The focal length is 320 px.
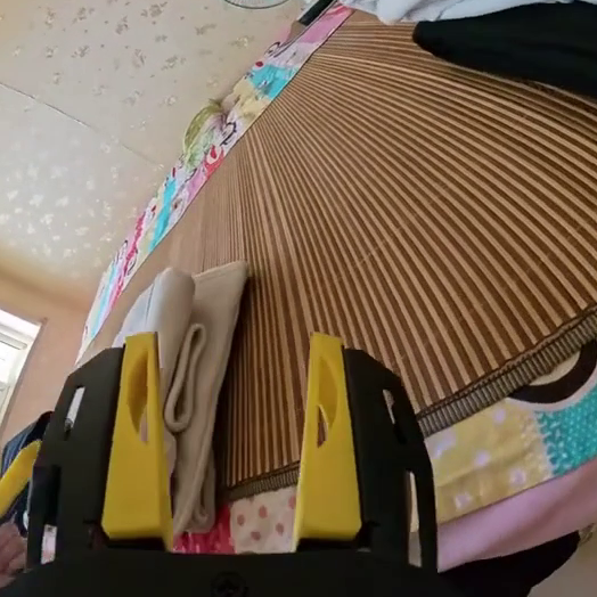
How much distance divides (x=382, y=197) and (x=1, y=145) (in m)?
2.017

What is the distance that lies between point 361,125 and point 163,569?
0.433m

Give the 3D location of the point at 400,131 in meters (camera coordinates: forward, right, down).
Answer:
(0.312, 0.111, -0.173)

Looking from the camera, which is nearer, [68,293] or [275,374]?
[275,374]

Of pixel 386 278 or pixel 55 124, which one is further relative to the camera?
pixel 55 124

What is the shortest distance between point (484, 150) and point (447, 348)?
0.531 feet

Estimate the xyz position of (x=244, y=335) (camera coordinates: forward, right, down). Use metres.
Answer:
(0.345, -0.059, 0.040)

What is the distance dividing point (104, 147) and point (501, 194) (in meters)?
1.761

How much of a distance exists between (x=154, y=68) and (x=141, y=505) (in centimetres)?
168.2

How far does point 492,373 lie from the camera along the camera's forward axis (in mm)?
158

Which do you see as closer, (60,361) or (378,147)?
(378,147)

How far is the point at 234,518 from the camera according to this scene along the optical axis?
219mm

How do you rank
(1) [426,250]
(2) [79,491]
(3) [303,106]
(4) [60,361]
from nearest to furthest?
(2) [79,491] < (1) [426,250] < (3) [303,106] < (4) [60,361]

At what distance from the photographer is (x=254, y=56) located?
4.070ft

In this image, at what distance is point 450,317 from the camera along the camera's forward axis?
7.58 inches

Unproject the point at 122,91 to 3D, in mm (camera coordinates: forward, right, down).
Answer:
(1207, -762, -1013)

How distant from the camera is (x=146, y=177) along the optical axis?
5.035 feet

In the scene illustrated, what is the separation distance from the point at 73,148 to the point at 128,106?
0.385m

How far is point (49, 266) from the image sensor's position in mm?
1753

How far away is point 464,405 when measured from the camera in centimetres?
16.1

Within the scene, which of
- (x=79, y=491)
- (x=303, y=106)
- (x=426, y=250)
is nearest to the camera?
(x=79, y=491)

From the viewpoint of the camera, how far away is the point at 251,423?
268 mm

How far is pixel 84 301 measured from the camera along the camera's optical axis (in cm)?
200.1
